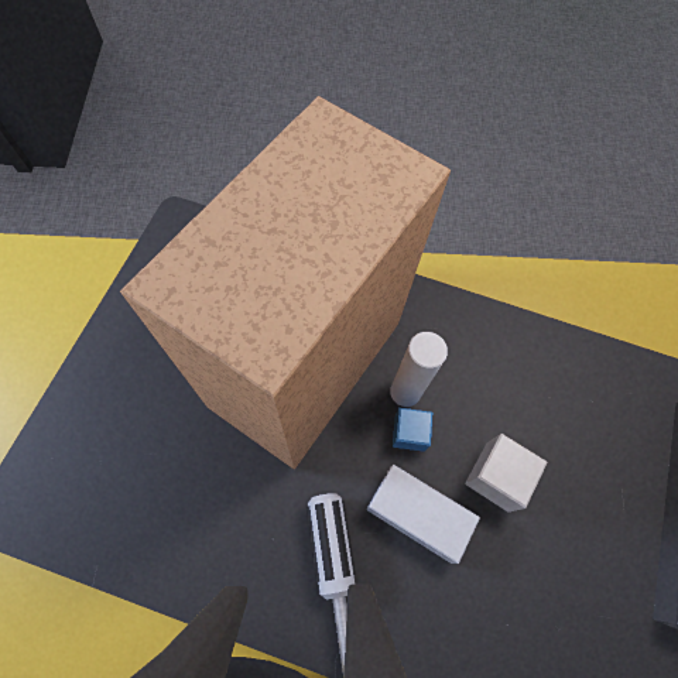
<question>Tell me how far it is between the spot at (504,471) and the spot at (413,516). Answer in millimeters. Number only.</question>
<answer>64</answer>
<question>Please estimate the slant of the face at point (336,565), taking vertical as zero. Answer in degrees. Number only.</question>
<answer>83</answer>
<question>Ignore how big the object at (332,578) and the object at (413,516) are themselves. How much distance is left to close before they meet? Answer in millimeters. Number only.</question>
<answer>14</answer>
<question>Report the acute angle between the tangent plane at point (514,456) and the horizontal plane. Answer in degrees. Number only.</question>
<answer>0</answer>
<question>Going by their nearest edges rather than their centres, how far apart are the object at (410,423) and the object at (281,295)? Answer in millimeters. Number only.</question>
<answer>36</answer>
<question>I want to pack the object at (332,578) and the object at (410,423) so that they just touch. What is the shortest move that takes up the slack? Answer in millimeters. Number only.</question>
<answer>50</answer>
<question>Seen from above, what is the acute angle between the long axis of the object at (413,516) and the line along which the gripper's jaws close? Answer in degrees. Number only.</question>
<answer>32</answer>
